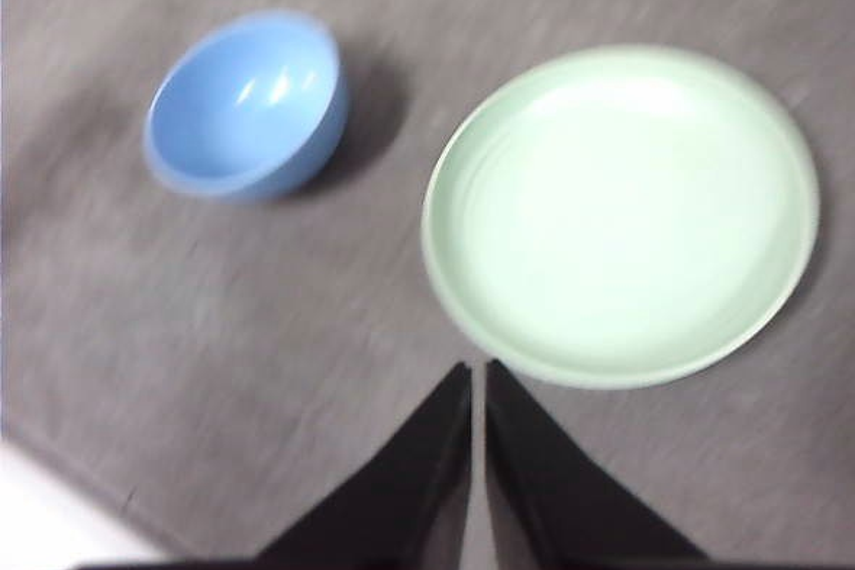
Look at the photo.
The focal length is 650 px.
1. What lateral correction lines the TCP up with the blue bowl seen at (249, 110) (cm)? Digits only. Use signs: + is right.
-15.9
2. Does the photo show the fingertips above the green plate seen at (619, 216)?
no
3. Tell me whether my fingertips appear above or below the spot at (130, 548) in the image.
above
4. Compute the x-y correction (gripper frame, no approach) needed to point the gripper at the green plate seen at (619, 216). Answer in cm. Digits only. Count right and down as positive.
(+7.9, +5.4)
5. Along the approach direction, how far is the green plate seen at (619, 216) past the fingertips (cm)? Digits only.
23.4
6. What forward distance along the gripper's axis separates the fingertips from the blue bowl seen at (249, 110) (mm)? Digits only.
357
